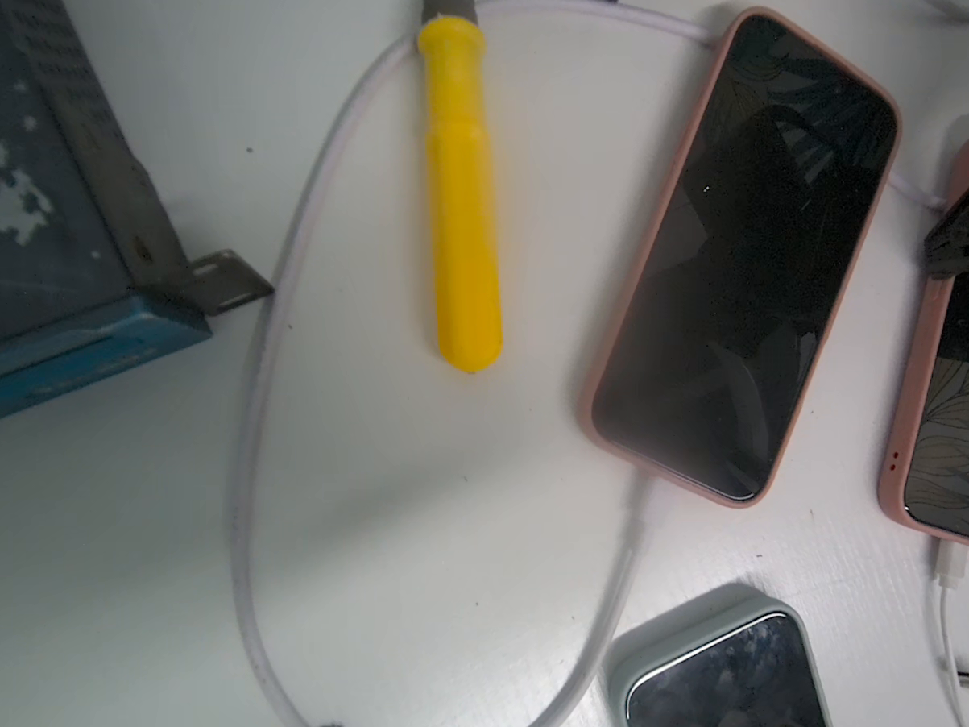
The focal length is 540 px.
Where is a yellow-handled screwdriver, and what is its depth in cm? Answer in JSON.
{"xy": [449, 33], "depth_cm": 15.4}
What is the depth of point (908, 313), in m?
0.214
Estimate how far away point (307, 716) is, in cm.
16.4
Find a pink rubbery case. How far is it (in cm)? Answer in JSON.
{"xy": [583, 409], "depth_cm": 17.6}
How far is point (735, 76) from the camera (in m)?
0.180
